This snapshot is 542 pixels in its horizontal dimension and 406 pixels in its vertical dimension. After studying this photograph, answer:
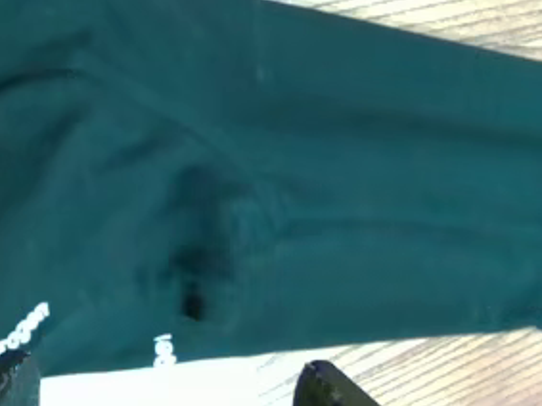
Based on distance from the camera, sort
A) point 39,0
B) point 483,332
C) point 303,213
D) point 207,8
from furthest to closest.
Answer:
point 483,332 > point 303,213 > point 207,8 > point 39,0

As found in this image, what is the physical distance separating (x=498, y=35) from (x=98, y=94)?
0.258 meters

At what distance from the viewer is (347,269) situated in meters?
0.382

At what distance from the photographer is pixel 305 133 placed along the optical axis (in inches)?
13.70

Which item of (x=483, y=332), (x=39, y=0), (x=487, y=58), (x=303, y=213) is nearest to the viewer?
(x=39, y=0)

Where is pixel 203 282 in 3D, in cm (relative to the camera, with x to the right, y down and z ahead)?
(-3.7, 4.2, 33.3)

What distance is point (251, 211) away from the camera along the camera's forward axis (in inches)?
13.12

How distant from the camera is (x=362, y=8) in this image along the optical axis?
13.88 inches

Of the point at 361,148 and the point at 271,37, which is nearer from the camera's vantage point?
the point at 271,37

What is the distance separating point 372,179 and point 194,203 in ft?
0.369

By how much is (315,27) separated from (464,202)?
154 mm

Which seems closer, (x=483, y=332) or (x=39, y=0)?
(x=39, y=0)

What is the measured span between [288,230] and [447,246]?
11.8 centimetres

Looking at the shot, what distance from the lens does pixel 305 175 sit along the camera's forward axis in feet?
1.151

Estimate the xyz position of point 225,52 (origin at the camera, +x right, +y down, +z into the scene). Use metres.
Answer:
(-0.024, -0.076, 0.313)

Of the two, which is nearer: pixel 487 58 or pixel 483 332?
pixel 487 58

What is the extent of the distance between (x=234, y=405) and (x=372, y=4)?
24.5 cm

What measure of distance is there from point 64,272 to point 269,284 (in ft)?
0.387

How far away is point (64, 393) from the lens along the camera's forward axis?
0.324 m

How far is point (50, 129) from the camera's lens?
0.274 metres

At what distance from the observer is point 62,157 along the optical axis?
277 millimetres

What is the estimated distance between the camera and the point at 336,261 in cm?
37.6

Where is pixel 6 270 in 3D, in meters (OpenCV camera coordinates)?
(-0.121, 0.031, 0.272)
